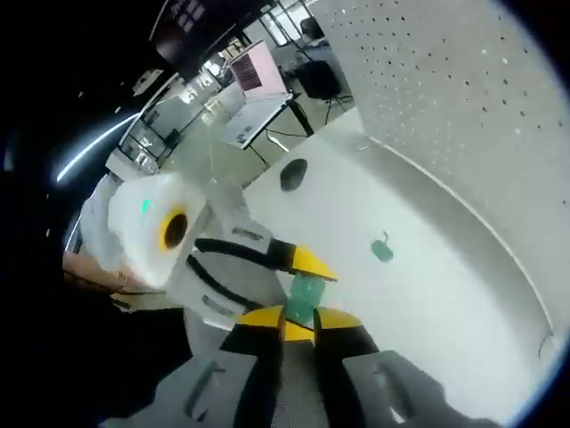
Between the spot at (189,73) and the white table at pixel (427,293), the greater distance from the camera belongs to the spot at (189,73).
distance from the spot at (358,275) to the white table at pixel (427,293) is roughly 128 mm
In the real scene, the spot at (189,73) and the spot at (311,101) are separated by 4353 mm, point to point.
